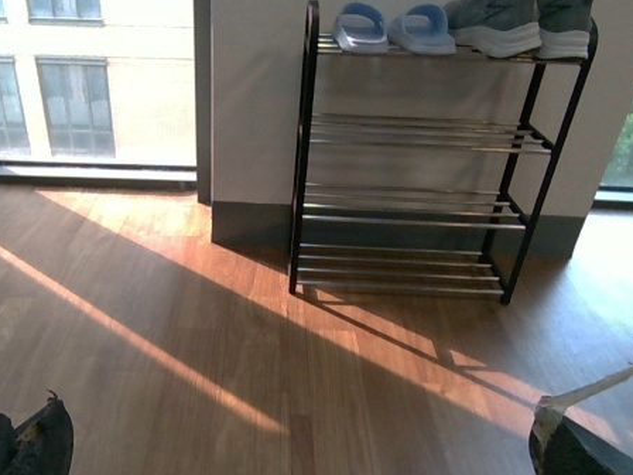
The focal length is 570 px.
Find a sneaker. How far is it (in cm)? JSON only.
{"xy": [495, 19], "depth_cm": 91.4}
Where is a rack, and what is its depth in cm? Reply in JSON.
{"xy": [448, 262], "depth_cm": 132.7}
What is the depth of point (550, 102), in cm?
115.7
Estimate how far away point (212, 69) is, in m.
1.17
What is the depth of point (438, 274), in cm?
127.0
